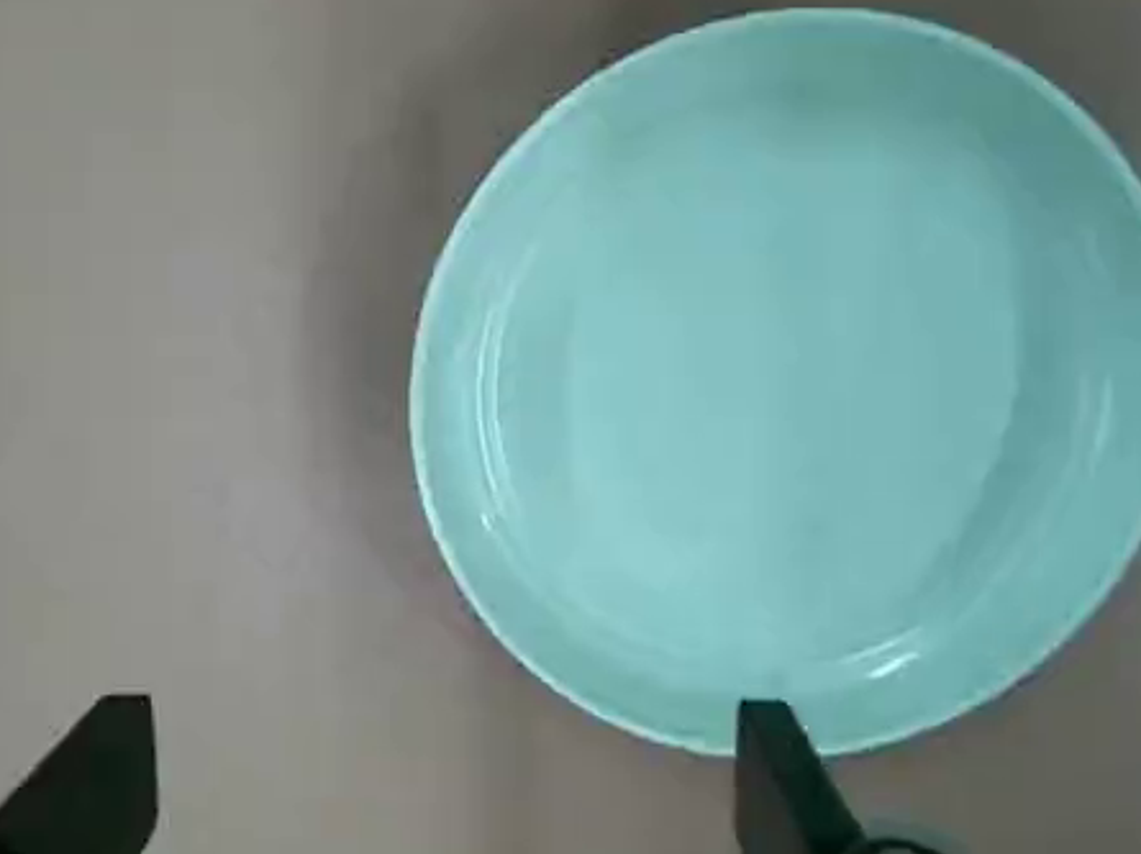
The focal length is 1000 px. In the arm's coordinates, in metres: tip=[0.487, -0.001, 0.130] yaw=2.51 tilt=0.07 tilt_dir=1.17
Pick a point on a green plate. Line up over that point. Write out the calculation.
Green plate: pixel (798, 383)
Spot straight below the gripper: (473, 493)
Gap right in the picture ≈ 0.090 m
Gap up in the picture ≈ 0.028 m
Picture right, in the arm's axes = (cos(yaw), sin(yaw)) = (cos(2.51), sin(2.51)) = (-0.807, 0.590)
Picture up, in the arm's axes = (-sin(yaw), cos(yaw)) = (-0.590, -0.807)
Move = gap right * picture right + gap up * picture up = 0.090 * (-0.807, 0.590) + 0.028 * (-0.590, -0.807) = (-0.089, 0.031) m
Target = tip + move = (0.487, -0.001) + (-0.089, 0.031) = (0.398, 0.030) m
Distance to move = sqrt((-0.089)^2 + 0.031^2) = 0.094 m
Already lined up (within 0.02 m)? 0.094 >= 0.02, so no
